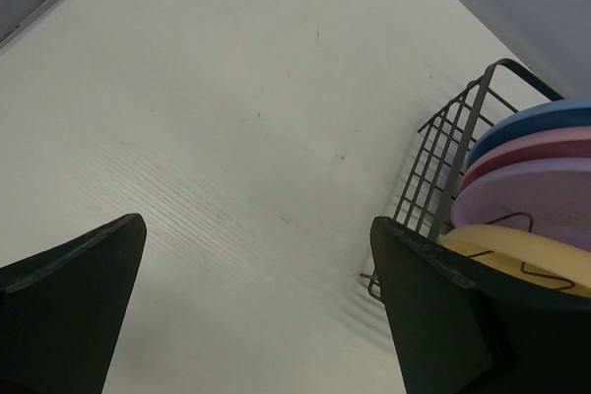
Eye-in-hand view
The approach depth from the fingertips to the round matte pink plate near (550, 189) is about 9.4 cm.
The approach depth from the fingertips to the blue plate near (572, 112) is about 13.2 cm.
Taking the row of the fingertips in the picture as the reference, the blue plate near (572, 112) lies above it.
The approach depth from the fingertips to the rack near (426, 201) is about 13.9 cm.
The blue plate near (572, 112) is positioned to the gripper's right.
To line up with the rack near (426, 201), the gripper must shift right.
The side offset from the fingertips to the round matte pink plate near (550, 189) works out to 21.4 cm right.
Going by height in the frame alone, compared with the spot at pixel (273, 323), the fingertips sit higher.
